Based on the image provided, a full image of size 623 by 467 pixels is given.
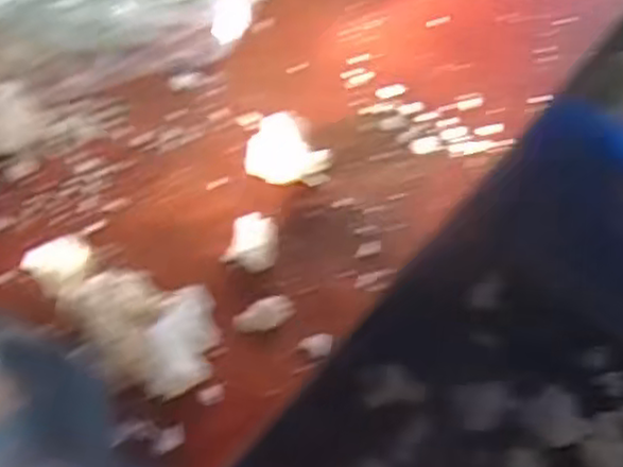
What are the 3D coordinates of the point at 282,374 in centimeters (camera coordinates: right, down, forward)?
(-1.7, 8.3, 44.5)

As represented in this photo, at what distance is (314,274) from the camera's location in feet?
1.60

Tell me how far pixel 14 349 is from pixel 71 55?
0.30 meters

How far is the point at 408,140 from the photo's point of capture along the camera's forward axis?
57.6cm

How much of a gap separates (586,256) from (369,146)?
363mm

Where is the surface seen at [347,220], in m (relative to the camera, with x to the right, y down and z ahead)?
(0.025, -0.009, 0.523)

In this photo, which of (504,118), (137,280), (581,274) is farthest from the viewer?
(581,274)

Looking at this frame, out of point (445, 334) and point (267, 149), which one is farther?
point (445, 334)

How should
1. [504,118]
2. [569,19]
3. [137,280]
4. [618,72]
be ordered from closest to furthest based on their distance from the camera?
[137,280]
[504,118]
[569,19]
[618,72]

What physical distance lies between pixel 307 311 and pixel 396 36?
0.947 feet

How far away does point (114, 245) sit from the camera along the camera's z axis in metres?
0.49

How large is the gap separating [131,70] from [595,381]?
1.935 feet

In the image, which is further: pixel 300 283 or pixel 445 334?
pixel 445 334

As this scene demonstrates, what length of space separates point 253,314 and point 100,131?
19.3 cm

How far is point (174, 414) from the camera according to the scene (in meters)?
0.42

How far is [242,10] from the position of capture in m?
0.61

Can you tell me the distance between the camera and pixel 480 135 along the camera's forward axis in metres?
0.58

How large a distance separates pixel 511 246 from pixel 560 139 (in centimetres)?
13.0

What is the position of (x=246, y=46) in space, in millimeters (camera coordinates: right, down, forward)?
(-52, -151, 610)

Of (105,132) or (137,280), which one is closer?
(137,280)

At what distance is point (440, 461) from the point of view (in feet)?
2.50

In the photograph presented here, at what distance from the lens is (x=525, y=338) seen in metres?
0.86

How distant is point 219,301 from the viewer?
46.6 cm
